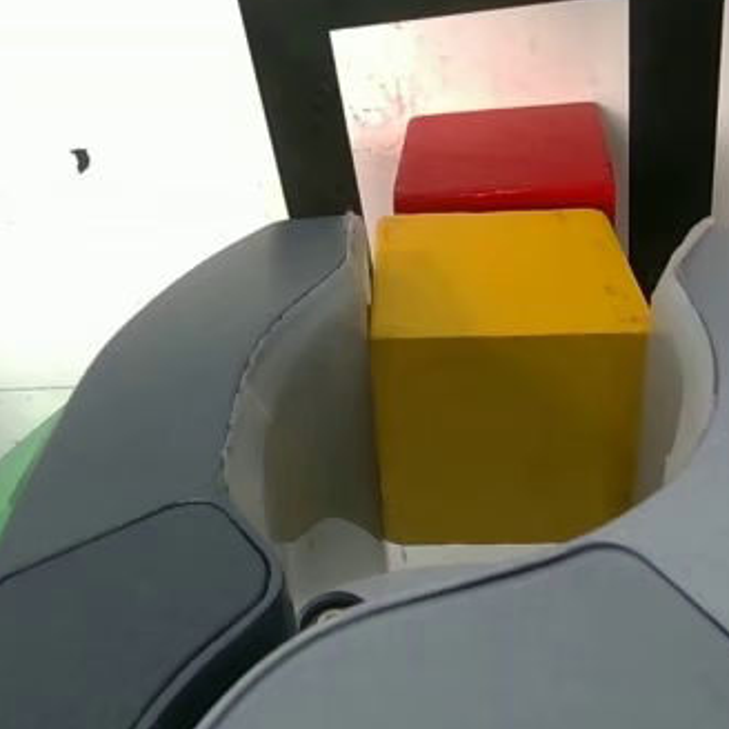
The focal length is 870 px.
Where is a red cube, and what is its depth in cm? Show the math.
Location: (505, 165)
Edge pixels: (402, 155), (613, 162)
Apparent size = sqrt((613 - 402)^2 + (162 - 155)^2) = 211 px
Actual size: about 4.1 cm
Distance from the camera = focal length * actual size / apparent size = 870 * 4.1 / 211 = 16.9 cm
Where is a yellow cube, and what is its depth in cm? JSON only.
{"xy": [505, 374], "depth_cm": 11.7}
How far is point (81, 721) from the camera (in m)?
0.061
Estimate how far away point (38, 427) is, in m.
0.263
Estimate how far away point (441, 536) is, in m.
0.131
